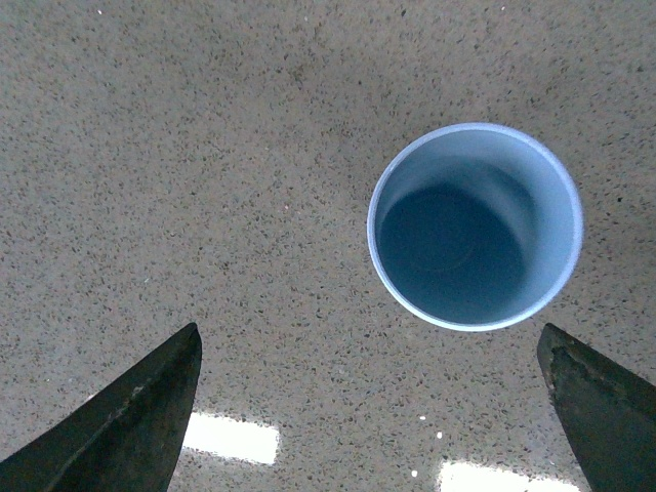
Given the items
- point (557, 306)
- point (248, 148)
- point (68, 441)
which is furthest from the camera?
point (248, 148)

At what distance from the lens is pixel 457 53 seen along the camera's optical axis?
25.3 cm

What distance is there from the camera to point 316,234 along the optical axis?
0.263 metres

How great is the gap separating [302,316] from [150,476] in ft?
0.614

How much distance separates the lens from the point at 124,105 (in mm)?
280

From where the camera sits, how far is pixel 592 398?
8.1cm

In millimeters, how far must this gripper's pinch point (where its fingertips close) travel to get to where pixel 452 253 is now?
165

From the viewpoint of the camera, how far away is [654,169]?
236mm

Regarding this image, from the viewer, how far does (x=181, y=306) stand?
274mm

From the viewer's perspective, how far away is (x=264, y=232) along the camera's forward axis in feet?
0.875

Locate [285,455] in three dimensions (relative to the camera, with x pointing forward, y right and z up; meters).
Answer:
(0.265, -0.027, -0.132)

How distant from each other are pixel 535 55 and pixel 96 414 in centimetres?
28.5

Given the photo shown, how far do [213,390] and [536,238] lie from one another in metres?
0.214

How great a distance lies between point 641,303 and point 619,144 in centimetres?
9.5

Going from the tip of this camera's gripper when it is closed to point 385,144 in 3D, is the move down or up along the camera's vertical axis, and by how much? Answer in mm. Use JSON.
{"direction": "up", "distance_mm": 89}

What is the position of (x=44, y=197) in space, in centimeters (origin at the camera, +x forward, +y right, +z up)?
(28.7, -20.0, 3.9)

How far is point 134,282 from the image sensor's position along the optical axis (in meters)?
0.278

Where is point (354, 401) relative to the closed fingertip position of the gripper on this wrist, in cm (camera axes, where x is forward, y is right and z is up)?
(15.7, 0.8, -7.3)

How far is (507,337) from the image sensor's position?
0.245 meters

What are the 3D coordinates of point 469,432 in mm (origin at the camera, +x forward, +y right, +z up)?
(248, 87, -110)

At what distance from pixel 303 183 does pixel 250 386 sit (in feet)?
0.449

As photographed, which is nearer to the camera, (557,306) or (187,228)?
(557,306)

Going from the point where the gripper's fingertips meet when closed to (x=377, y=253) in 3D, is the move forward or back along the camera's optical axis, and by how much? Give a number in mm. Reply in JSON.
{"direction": "forward", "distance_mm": 52}

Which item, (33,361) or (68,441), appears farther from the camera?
(33,361)

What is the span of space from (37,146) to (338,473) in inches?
12.05

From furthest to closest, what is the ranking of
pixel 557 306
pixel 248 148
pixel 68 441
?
pixel 248 148, pixel 557 306, pixel 68 441

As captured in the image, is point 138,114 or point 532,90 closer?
point 532,90
